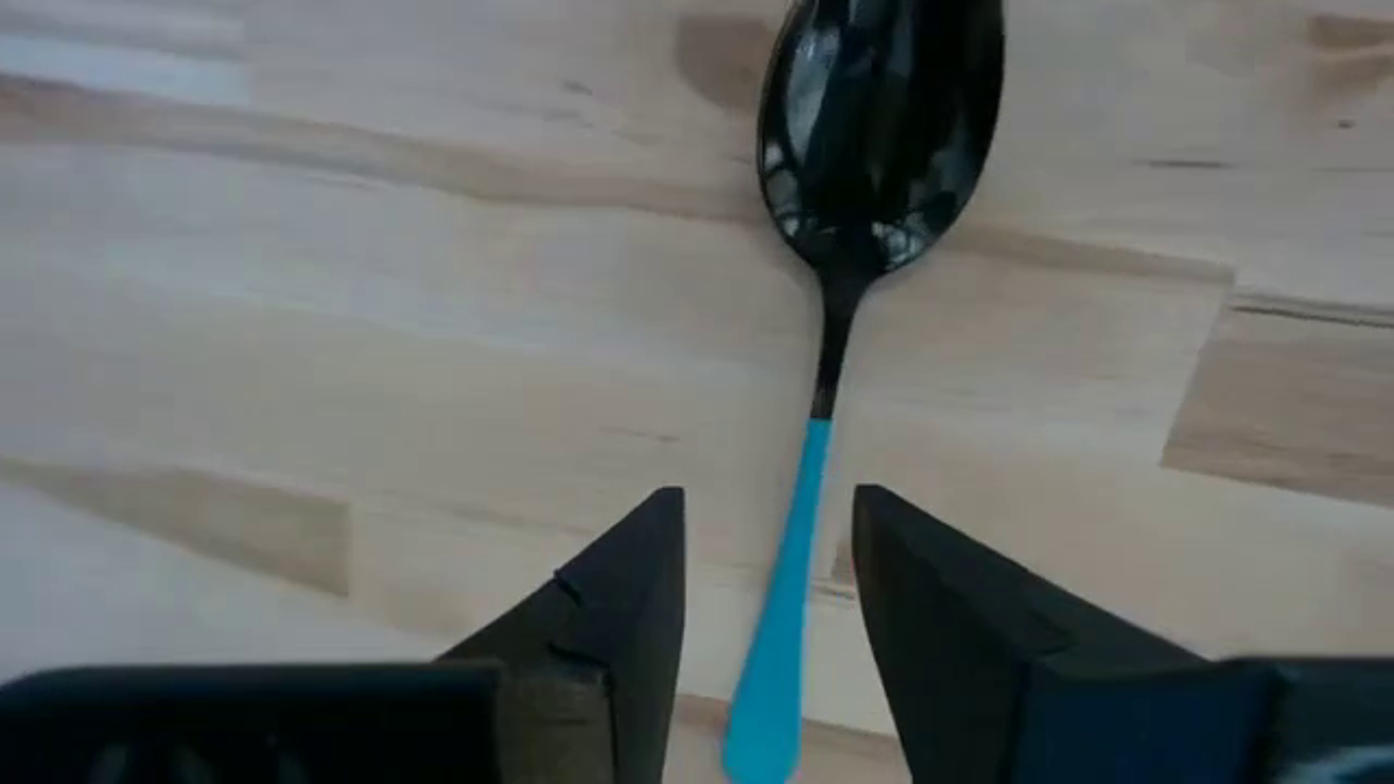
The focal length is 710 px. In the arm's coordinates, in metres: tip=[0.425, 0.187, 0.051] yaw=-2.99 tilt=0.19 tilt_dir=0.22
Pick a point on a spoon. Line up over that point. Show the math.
Spoon: pixel (833, 366)
Going straight down, the gripper lands at: (805, 382)
Error right in the picture: about 0.006 m
Error up in the picture: about 0.005 m
Picture right, in the arm's axes = (cos(yaw), sin(yaw)) = (cos(-2.99), sin(-2.99)) = (-0.989, -0.151)
Picture up, in the arm's axes = (-sin(yaw), cos(yaw)) = (0.151, -0.989)
Move = error right * picture right + error up * picture up = 0.006 * (-0.989, -0.151) + 0.005 * (0.151, -0.989) = (-0.005, -0.006) m
New position = tip + move = (0.425, 0.187) + (-0.005, -0.006) = (0.420, 0.181) m
Distance to move = sqrt((-0.005)^2 + (-0.006)^2) = 0.008 m
Lined up before the move (within 0.02 m)? 0.008 < 0.02, so yes
